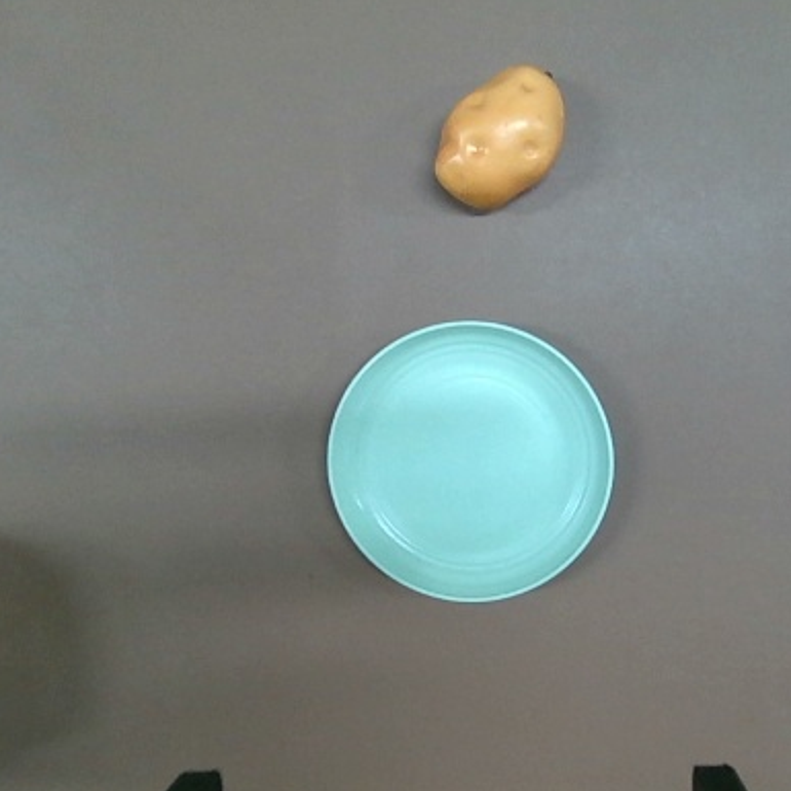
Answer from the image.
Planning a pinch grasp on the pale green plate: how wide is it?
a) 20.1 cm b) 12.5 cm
a
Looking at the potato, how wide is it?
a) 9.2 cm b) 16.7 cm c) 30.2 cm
a
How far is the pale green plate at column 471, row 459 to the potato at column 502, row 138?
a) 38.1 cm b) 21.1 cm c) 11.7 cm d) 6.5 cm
b
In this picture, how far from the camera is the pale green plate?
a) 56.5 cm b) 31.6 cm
a
